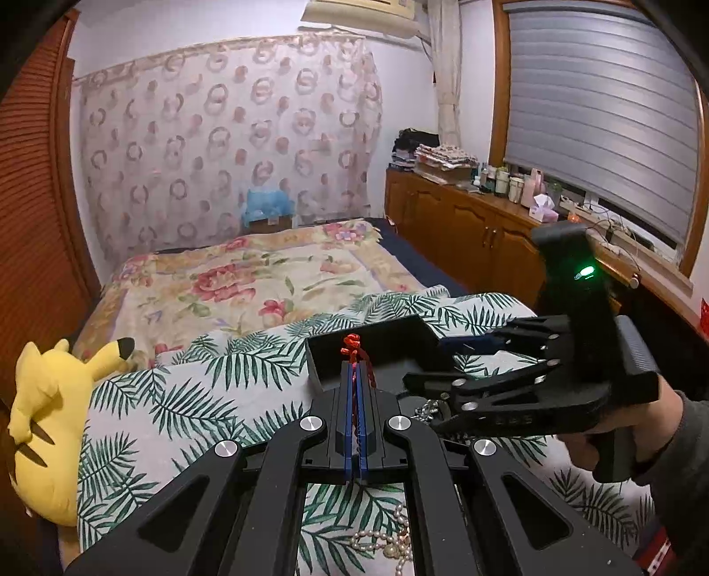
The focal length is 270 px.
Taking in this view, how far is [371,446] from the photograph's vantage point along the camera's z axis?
0.241 feet

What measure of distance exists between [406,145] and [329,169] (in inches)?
24.80

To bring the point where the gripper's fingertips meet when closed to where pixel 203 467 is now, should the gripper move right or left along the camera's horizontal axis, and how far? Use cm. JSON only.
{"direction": "left", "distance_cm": 4.0}

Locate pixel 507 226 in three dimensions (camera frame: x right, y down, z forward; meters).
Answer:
(0.787, -0.390, 1.209)

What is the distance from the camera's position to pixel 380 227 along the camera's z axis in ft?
4.77

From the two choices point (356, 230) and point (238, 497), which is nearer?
point (238, 497)

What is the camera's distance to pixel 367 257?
118.1cm

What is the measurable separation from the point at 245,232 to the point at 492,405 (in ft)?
6.39

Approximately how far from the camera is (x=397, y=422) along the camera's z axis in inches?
3.13

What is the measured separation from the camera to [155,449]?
0.19 meters

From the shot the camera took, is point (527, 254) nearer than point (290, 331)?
No

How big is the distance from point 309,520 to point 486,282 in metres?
1.51

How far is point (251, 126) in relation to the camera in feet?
4.95

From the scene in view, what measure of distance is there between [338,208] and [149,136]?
1586 mm

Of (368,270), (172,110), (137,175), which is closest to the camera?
(368,270)

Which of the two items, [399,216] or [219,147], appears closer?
[219,147]

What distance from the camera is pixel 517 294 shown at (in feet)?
4.05

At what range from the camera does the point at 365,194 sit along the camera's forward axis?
209.8 cm

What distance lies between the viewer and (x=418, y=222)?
6.242 ft

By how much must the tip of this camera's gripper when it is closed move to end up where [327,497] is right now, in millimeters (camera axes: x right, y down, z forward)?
(-22, 129, 55)

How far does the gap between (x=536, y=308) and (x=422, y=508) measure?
1.43 metres

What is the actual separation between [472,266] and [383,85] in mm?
1564

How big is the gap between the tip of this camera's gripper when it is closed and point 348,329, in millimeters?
143

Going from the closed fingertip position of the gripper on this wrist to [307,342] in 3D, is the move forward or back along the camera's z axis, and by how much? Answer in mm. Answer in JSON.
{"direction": "forward", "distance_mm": 130}

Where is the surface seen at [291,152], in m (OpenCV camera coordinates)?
(-0.454, -1.084, 1.732)

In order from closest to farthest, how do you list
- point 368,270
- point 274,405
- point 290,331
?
point 274,405 < point 290,331 < point 368,270

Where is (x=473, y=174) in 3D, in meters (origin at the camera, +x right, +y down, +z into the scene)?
(0.815, -0.871, 1.595)
